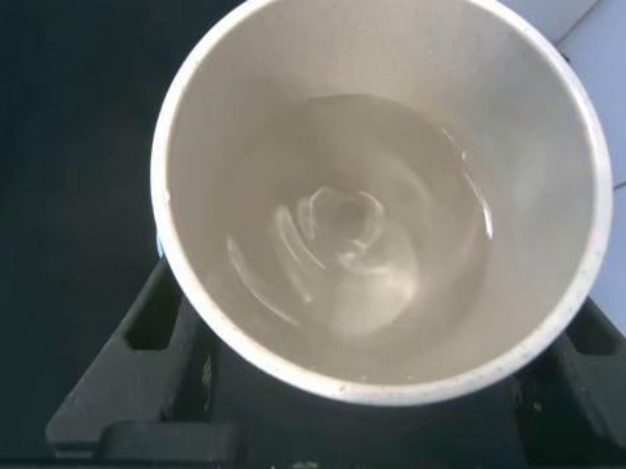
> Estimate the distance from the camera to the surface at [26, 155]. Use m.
The surface at [26, 155] sits about 0.358 meters away.
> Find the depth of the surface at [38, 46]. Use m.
The depth is 0.383 meters.
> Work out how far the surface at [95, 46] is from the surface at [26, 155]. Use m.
Somewhere around 0.118 meters.
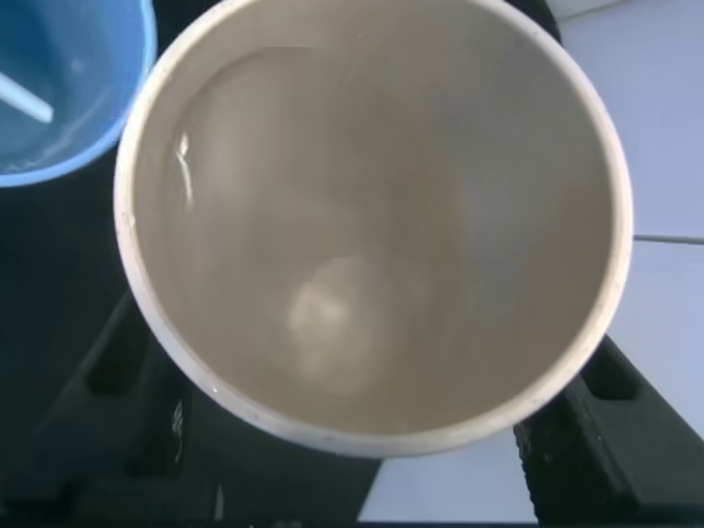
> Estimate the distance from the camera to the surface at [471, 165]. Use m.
The surface at [471, 165] sits about 0.113 meters away.
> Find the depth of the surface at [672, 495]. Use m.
The depth is 0.067 meters.
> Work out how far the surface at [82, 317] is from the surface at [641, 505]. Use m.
Somewhere around 0.214 meters.
